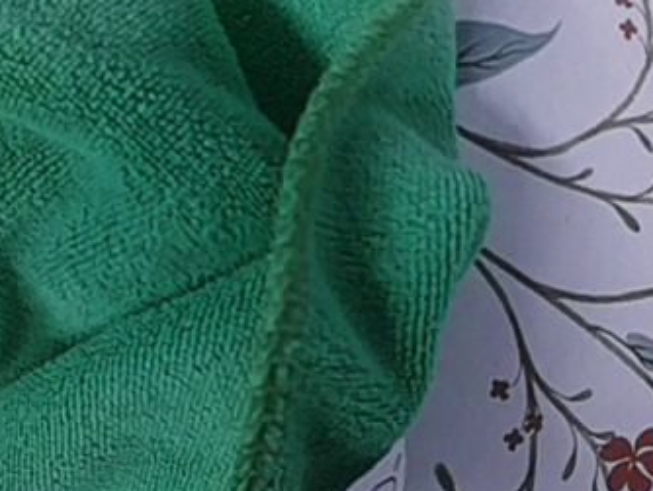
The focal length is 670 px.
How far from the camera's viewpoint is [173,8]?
0.325 ft

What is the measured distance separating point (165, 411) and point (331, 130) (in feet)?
0.17

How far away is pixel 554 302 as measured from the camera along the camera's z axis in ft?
0.41

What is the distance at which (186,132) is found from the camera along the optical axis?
0.09 metres

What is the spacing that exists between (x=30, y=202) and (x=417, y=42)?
69 mm

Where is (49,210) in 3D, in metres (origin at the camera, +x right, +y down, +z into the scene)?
(-0.045, -0.006, 0.102)

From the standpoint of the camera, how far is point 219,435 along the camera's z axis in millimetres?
109

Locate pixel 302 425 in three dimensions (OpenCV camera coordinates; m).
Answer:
(-0.003, 0.025, 0.089)

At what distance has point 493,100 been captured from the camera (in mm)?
124

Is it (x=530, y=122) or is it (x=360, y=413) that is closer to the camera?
(x=360, y=413)

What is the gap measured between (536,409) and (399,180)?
0.189ft

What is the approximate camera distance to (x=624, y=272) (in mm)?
123

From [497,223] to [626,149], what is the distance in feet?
0.10

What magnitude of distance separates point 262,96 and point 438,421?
7.0 centimetres

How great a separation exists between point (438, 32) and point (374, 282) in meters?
0.05

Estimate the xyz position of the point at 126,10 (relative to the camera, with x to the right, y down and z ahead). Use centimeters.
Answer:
(-3.0, -3.5, 9.3)

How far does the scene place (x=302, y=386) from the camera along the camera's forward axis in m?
0.09

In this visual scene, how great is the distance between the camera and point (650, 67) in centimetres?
12.2

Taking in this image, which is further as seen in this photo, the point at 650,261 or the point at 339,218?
the point at 650,261

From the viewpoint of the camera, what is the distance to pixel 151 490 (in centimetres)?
12.1

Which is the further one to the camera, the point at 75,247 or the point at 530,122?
the point at 530,122
